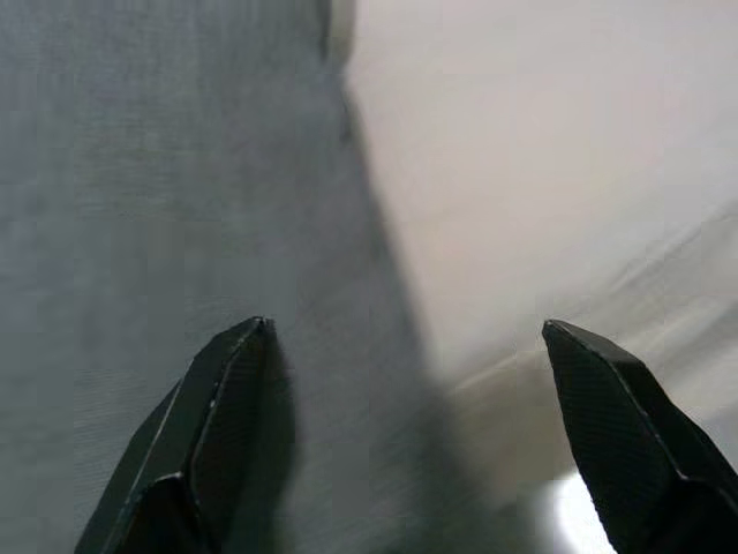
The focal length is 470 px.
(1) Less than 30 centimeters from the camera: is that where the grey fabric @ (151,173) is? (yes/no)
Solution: yes
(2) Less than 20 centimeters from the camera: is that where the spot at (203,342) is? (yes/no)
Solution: yes
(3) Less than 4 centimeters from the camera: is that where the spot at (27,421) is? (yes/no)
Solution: no
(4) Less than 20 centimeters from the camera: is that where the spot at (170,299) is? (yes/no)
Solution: yes
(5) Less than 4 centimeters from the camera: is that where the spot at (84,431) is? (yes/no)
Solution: no
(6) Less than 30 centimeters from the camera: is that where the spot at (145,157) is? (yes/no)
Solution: yes
